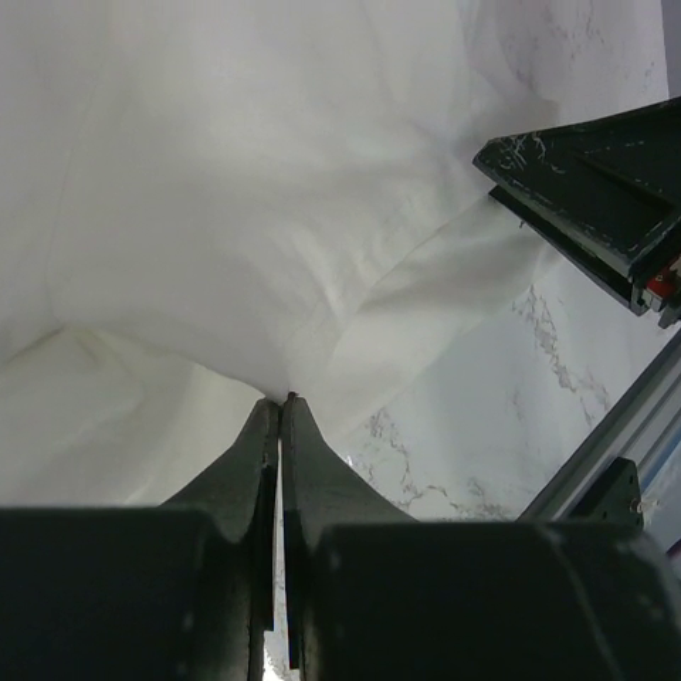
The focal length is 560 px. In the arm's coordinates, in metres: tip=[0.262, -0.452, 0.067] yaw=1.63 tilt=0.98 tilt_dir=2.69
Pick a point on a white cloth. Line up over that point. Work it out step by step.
White cloth: at (231, 187)
Going straight down, the gripper lands at: (200, 390)
Gap right in the picture ≈ 0.009 m
Gap up in the picture ≈ 0.067 m
Picture right, in the arm's axes = (cos(yaw), sin(yaw)) = (cos(1.63), sin(1.63)) = (-0.059, 0.998)
Picture up, in the arm's axes = (-sin(yaw), cos(yaw)) = (-0.998, -0.059)
Move = gap right × picture right + gap up × picture up = 0.009 × (-0.059, 0.998) + 0.067 × (-0.998, -0.059) = (-0.067, 0.005) m
New position = tip + move = (0.262, -0.452) + (-0.067, 0.005) = (0.195, -0.447) m
Distance to move = √((-0.067)² + 0.005²) = 0.067 m
Lined up before moving (within 0.02 m)? 0.067 ≥ 0.02, so no
